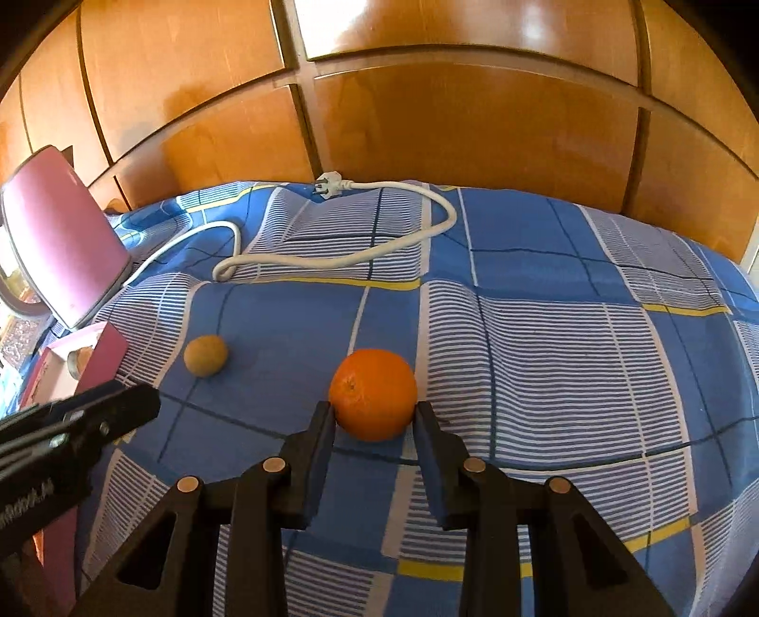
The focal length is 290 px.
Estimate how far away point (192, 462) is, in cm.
12.5
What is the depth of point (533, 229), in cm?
21.1
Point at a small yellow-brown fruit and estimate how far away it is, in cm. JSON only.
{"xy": [207, 354], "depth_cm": 15.4}
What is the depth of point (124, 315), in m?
0.205
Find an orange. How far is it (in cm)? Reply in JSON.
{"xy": [373, 388], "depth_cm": 11.1}
